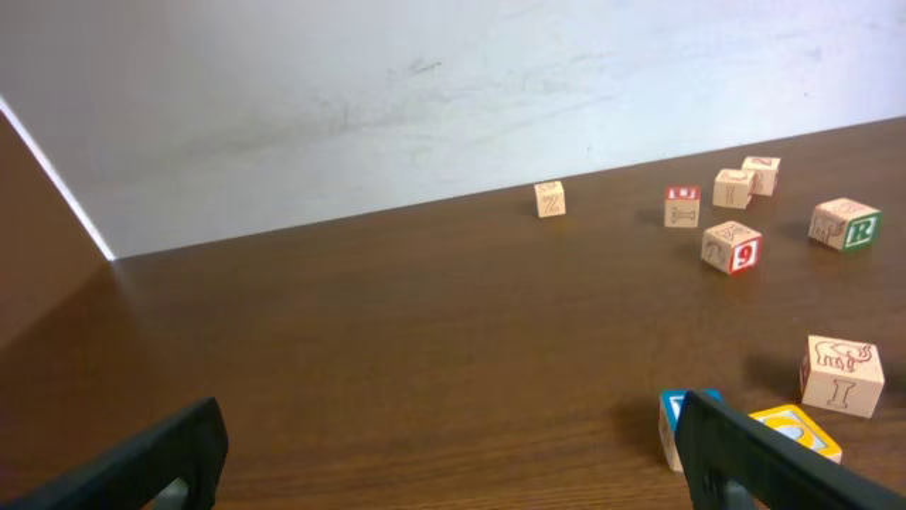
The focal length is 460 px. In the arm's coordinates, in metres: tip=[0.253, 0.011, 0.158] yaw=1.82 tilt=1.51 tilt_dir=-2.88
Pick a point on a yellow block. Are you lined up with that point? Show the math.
Yellow block: at (784, 418)
Going straight down, the gripper lands: below the image
Gap right in the image ≈ 0.144 m
Gap up in the image ≈ 0.091 m
Image right, in the arm's axes = (cos(yaw), sin(yaw)) = (cos(1.82), sin(1.82)) = (-0.247, 0.969)
Image up, in the arm's axes = (-sin(yaw), cos(yaw)) = (-0.969, -0.247)
Move = gap right · image right + gap up · image up = 0.144 · (-0.247, 0.969) + 0.091 · (-0.969, -0.247) = (-0.124, 0.117) m
Target = tip + move = (0.253, 0.011) + (-0.124, 0.117) = (0.129, 0.128) m
Length of the move = √((-0.124)² + 0.117²) = 0.170 m
Lined up (within 0.02 m)? 0.170 ≥ 0.02, so no
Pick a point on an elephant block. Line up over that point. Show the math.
Elephant block: at (841, 373)
Going straight down, the gripper lands: below the image
Gap right in the image ≈ 0.187 m
Gap up in the image ≈ 0.115 m
Image right, in the arm's axes = (cos(yaw), sin(yaw)) = (cos(1.82), sin(1.82)) = (-0.247, 0.969)
Image up, in the arm's axes = (-sin(yaw), cos(yaw)) = (-0.969, -0.247)
Move = gap right · image right + gap up · image up = 0.187 · (-0.247, 0.969) + 0.115 · (-0.969, -0.247) = (-0.158, 0.153) m
Target = tip + move = (0.253, 0.011) + (-0.158, 0.153) = (0.095, 0.164) m
Length of the move = √((-0.158)² + 0.153²) = 0.220 m
Lined up already (within 0.02 m)? 0.220 ≥ 0.02, so no
